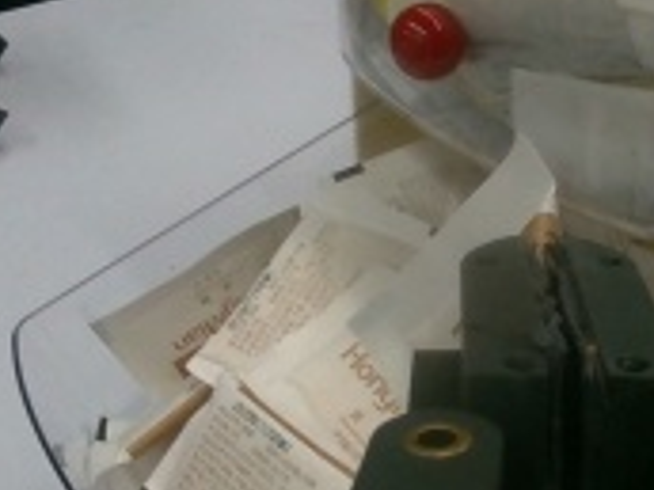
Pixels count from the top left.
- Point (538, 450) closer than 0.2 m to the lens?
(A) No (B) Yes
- (B)
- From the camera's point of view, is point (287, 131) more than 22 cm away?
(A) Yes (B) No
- (A)
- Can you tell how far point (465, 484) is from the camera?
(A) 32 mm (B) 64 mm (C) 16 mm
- (B)
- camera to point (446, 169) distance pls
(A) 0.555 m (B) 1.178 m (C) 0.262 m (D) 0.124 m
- (C)
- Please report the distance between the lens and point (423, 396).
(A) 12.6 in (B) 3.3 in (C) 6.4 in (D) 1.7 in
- (B)
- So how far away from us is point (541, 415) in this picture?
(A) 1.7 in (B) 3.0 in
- (B)
